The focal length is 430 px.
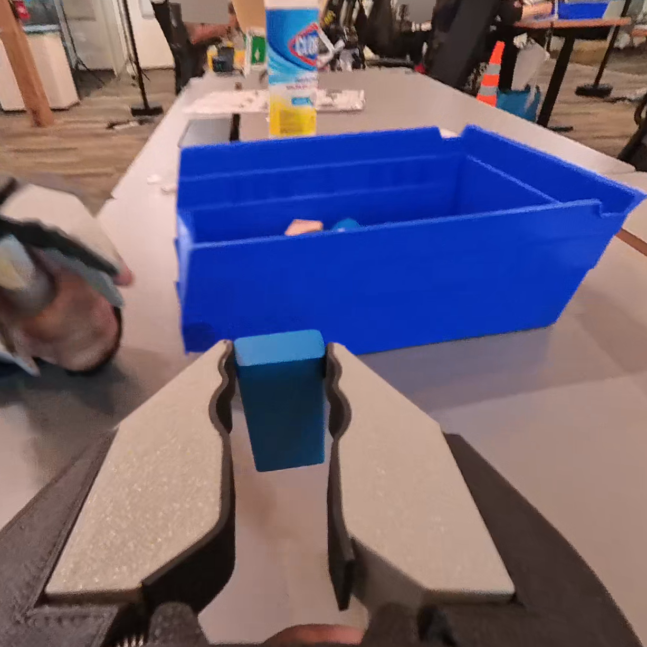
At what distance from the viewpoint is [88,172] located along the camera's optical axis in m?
3.315

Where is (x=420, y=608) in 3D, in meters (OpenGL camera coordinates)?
(0.014, -0.042, -0.059)

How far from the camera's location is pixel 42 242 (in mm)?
203

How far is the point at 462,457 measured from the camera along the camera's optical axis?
0.288ft

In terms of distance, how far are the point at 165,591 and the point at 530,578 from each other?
0.182 feet

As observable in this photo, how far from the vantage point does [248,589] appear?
17.3 cm

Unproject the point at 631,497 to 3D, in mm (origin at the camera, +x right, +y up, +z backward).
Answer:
(159, -93, -227)

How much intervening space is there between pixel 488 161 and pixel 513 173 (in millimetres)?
35

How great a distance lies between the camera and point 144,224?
51.9 cm

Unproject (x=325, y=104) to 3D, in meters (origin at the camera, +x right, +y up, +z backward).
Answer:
(-0.004, 0.516, -1.133)

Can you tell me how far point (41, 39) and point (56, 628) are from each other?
20.601 ft

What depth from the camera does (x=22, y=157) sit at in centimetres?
362.4

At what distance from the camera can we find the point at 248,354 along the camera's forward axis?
13.5cm

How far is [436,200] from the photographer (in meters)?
0.485

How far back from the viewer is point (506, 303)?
326mm
